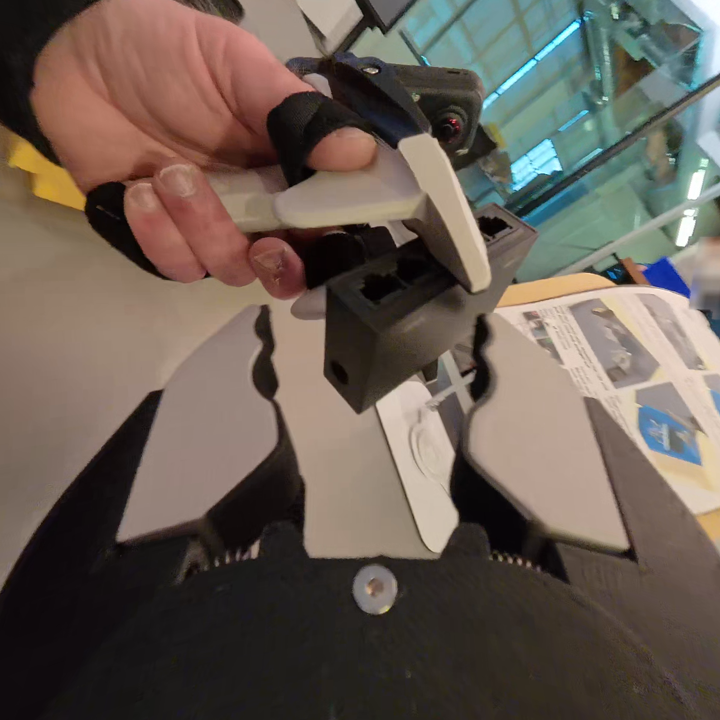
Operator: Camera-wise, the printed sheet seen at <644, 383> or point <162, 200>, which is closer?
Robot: point <162, 200>
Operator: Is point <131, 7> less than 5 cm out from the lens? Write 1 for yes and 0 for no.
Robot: 0
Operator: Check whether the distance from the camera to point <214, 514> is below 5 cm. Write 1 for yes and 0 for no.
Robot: 0
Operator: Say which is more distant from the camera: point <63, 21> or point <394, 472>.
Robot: point <394, 472>
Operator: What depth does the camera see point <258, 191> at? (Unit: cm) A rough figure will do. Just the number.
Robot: 15
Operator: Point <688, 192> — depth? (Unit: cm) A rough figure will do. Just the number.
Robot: 390
